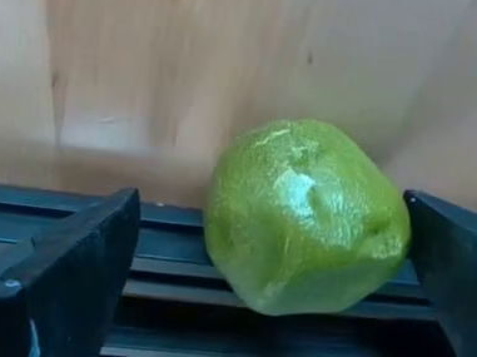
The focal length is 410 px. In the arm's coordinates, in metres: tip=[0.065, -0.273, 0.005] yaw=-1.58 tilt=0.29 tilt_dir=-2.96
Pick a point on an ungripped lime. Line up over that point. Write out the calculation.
Ungripped lime: at (308, 217)
Where the gripper would land: (257, 206)
Error right in the picture ≈ 0.009 m
Error up in the picture ≈ 0.013 m (measured parallel to the ground, though from here the point appears below the landing spot)
Picture right, in the arm's axes = (cos(yaw), sin(yaw)) = (cos(-1.58), sin(-1.58)) = (-0.009, -1.000)
Picture up, in the arm's axes = (-sin(yaw), cos(yaw)) = (1.000, -0.009)
Move = error right × picture right + error up × picture up = 0.009 × (-0.009, -1.000) + 0.013 × (1.000, -0.009) = (0.013, -0.009) m
Target = tip + move = (0.065, -0.273) + (0.013, -0.009) = (0.078, -0.282) m
Length of the move = √(0.013² + (-0.009)²) = 0.016 m
Lined up already (within 0.02 m)? 0.016 < 0.02, so yes
